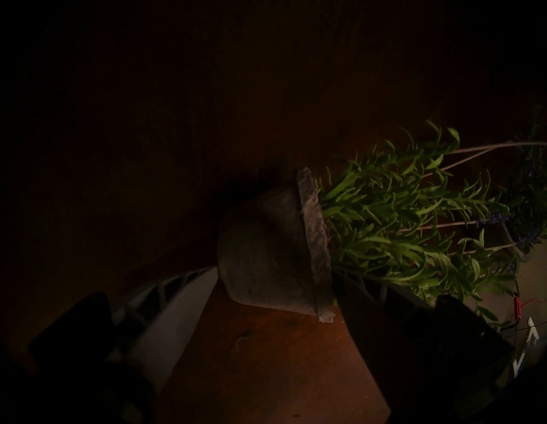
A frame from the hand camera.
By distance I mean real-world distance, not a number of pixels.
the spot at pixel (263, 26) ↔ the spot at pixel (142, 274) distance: 179 millimeters
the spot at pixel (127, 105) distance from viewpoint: 67 millimeters
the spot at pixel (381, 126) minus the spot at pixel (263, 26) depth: 159 millimeters
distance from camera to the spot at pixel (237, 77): 86 millimeters
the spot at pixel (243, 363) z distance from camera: 137 millimeters
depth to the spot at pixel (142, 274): 154 millimeters
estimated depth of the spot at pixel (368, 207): 105 millimeters
